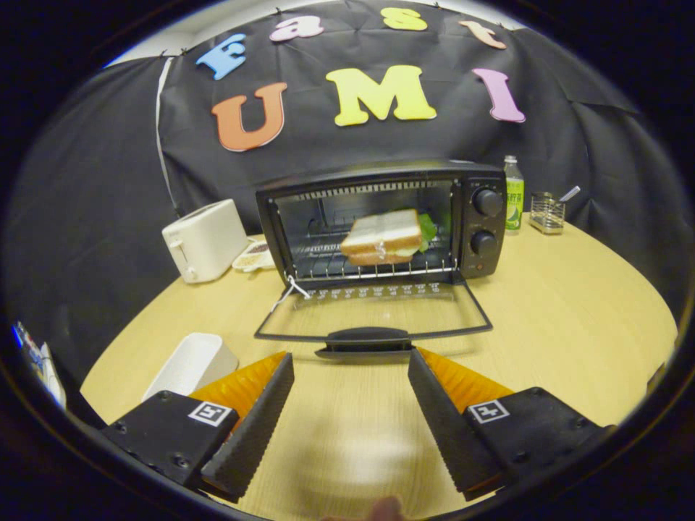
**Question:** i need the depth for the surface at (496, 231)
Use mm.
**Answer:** 275

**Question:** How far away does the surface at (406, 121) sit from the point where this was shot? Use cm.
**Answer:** 65

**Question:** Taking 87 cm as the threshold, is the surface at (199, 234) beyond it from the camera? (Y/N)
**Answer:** N

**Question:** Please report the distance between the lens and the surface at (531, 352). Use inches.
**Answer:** 7

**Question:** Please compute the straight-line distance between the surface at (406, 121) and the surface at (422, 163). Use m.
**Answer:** 0.51

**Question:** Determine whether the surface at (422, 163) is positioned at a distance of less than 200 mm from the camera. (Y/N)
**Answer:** N

